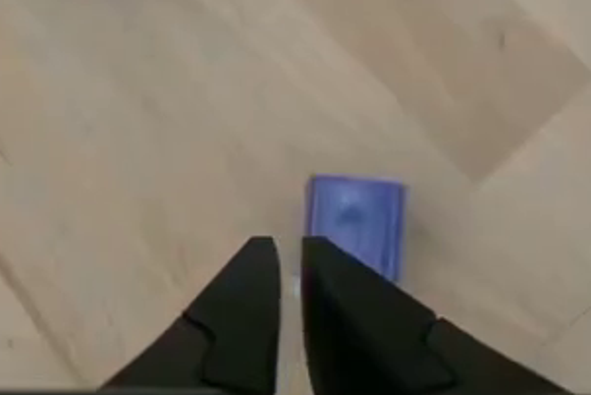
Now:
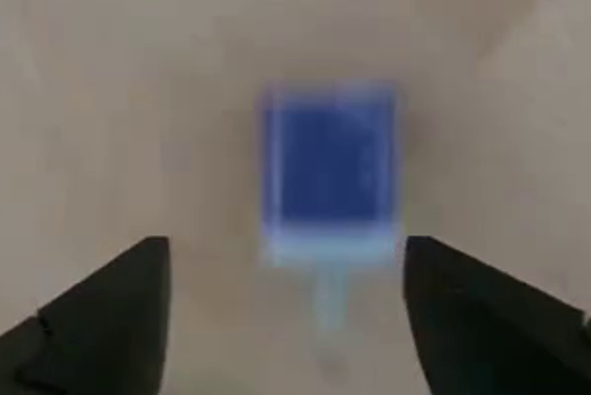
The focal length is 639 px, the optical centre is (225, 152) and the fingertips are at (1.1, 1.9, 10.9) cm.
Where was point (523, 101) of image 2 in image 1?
[506, 216]
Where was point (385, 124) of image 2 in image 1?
[397, 202]
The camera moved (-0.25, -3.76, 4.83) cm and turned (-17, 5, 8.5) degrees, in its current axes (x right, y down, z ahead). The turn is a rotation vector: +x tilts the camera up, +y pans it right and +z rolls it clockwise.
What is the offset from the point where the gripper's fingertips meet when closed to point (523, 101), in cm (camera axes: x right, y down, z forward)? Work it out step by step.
In image 1: (506, 216)
Lens distortion: small
With the camera's turn undone = (506, 216) rotated by (17, -5, -8.5) degrees = (440, -12)
Parallax in y = -12 - 101 = -113 px
Pixels from centre = -12 - 152 = -164 px
Depth = (focal length * move down - pixels from centre * move ahead) / parallax = (639 * (-3.76) - (-164) * 4.83) / (-113) = (-2402.64 - (-792.12)) / (-113) = -1610.52 / (-113) = 14.3 cm
Right of the camera = (x - centre x) * depth / focal length = (523 - 225) * 14.3 / 639 = 6.7 cm
Down from the camera = (y - centre y) * depth / focal length = (101 - 152) * 14.3 / 639 = -1.1 cm
From the fingertips = (right, down, depth) - fingertips = (6.7, -1.1, 14.3) - (1.1, 1.9, 10.9) = (5.6, -3.0, 3.4) cm
Between the fingers? no
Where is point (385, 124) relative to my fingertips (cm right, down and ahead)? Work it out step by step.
In image 1: (397, 202)
Lens distortion: small
With the camera's turn undone = (397, 202) rotated by (17, -5, -8.5) degrees = (333, -11)
Parallax in y = -11 - 124 = -135 px
Pixels from centre = -11 - 152 = -163 px
Depth = (focal length * move down - pixels from centre * move ahead) / parallax = (639 * (-3.76) - (-163) * 4.83) / (-135) = (-2402.64 - (-787.29)) / (-135) = -1615.35 / (-135) = 12.0 cm
Right of the camera = (x - centre x) * depth / focal length = (385 - 225) * 12.0 / 639 = 3.0 cm
Down from the camera = (y - centre y) * depth / focal length = (124 - 152) * 12.0 / 639 = -0.5 cm
From the fingertips = (right, down, depth) - fingertips = (3.0, -0.5, 12.0) - (1.1, 1.9, 10.9) = (1.9, -2.4, 1.1) cm
Between the fingers? no
